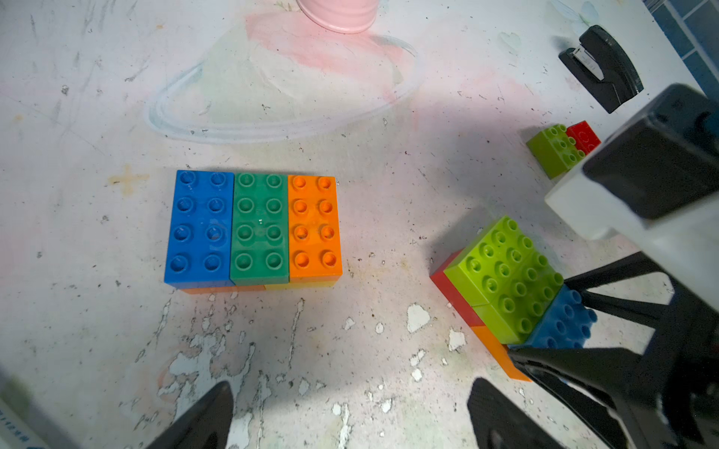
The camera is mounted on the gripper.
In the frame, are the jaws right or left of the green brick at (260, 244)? right
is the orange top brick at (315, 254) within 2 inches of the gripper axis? Yes
